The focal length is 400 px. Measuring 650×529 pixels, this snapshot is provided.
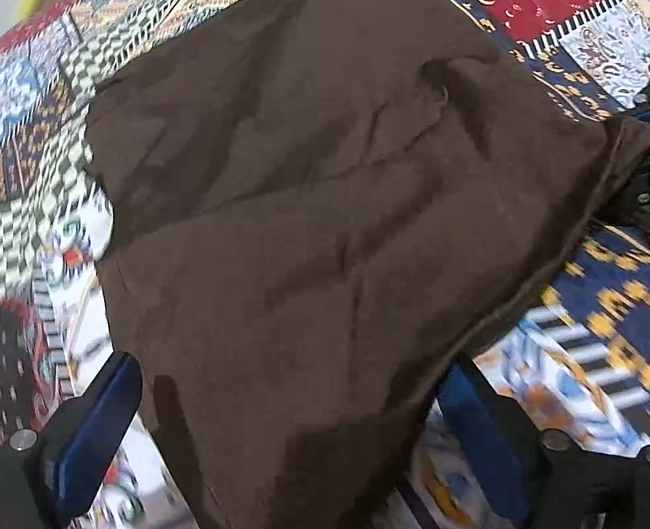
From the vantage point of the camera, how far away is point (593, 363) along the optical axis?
101 millimetres

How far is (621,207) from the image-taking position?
0.435 ft

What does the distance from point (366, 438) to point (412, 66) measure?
187mm

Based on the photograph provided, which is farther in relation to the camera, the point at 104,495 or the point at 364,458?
the point at 104,495

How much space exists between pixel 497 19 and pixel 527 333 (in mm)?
234

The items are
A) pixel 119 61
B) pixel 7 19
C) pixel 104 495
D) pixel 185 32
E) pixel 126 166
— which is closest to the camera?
pixel 104 495

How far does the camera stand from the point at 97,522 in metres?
0.130

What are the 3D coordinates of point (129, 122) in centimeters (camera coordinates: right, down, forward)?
(-12.4, -9.1, 22.4)

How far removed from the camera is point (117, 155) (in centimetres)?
21.6

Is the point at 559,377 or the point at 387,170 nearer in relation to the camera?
the point at 559,377

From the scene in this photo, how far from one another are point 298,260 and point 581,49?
0.268m

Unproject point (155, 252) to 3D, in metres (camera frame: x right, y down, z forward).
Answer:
(-0.067, -0.005, 0.151)

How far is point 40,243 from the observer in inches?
10.37

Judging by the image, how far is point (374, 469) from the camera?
10.4cm

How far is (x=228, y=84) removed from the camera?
8.61 inches

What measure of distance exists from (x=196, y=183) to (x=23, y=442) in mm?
148

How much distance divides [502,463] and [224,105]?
0.699ft

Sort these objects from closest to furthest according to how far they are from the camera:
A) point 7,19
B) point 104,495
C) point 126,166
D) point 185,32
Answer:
point 104,495
point 126,166
point 185,32
point 7,19

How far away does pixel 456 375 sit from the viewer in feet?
0.329

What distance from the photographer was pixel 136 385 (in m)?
0.103

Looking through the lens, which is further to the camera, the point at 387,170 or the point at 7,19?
the point at 7,19

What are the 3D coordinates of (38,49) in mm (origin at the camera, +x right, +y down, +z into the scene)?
(-425, -323, 426)

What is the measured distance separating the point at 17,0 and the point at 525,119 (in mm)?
1482
